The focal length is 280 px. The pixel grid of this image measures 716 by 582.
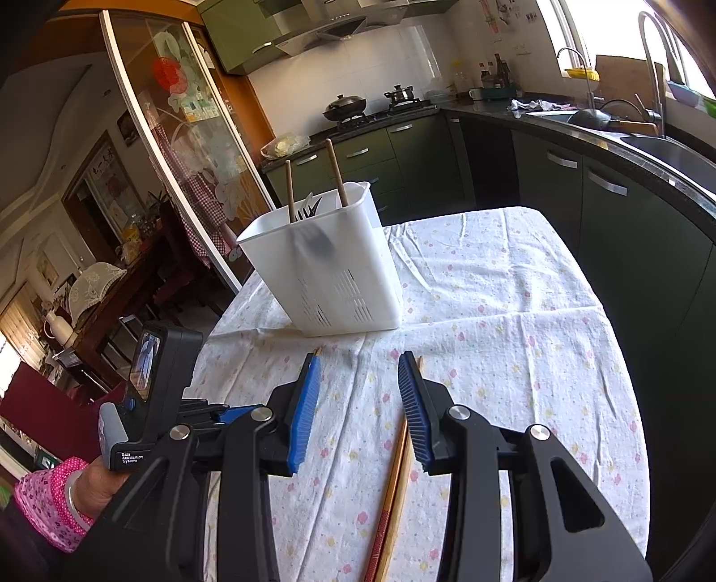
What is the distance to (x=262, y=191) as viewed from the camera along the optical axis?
67.26 inches

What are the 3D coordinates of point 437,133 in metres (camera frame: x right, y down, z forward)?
(0.538, -1.065, 1.528)

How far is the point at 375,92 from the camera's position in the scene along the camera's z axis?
1.786 metres

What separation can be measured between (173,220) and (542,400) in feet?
6.211

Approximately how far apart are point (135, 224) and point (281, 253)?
258.5cm

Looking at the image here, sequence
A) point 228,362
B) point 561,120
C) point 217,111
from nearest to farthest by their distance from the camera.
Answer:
point 228,362 → point 561,120 → point 217,111

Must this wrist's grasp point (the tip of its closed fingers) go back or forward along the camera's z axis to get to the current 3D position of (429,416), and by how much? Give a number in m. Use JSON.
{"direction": "back", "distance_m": 0.050}

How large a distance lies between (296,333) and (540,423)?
31.4cm

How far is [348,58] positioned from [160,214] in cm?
182.9

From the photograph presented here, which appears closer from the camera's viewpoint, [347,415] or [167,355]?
[167,355]

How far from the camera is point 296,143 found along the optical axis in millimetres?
1695

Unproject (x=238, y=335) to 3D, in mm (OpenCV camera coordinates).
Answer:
(-192, 65, 419)

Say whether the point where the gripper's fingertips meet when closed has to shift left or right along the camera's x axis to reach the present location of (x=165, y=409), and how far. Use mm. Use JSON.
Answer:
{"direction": "left", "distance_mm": 126}

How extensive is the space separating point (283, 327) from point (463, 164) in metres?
1.654

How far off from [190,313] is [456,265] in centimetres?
253.8

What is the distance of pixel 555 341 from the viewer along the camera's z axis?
221 millimetres

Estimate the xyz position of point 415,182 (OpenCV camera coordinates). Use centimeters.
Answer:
(41.5, -78.5, 178.1)

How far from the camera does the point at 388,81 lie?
171.8 centimetres

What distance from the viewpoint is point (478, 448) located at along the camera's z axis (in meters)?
0.060

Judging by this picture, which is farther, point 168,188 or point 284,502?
point 168,188

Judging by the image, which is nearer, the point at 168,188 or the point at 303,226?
the point at 303,226

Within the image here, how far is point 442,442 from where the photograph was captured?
0.227ft

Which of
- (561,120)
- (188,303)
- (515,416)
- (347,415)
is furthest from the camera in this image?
(188,303)

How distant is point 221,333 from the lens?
44.4 cm

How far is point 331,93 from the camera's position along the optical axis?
179.6 centimetres

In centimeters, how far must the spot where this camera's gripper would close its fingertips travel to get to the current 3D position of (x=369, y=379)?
15.7

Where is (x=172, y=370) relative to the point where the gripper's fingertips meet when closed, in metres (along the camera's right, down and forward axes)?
(-0.123, 0.013, 0.019)
